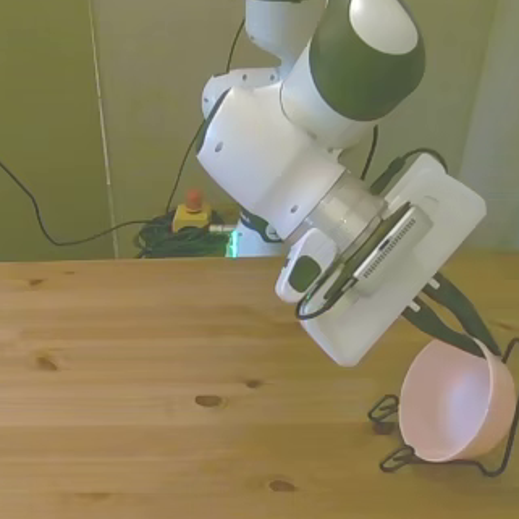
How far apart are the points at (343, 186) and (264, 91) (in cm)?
13.0
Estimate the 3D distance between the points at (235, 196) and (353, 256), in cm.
12.0
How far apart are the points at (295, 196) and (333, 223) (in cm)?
4.2
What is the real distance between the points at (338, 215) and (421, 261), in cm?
9.1
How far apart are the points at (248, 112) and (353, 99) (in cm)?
9.1
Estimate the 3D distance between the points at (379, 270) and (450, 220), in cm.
7.6
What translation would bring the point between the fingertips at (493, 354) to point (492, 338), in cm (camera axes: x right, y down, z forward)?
-0.7, -1.6, -1.1
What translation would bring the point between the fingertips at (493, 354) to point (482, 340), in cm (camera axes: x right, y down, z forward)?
-1.4, -1.4, -0.8
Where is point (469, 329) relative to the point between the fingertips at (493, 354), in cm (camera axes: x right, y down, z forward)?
-2.7, -2.4, -1.0
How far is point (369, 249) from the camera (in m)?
0.57
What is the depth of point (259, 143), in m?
0.56
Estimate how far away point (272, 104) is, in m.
0.61
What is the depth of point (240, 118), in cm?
56.5
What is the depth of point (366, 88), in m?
0.52
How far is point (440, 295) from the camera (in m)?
0.59
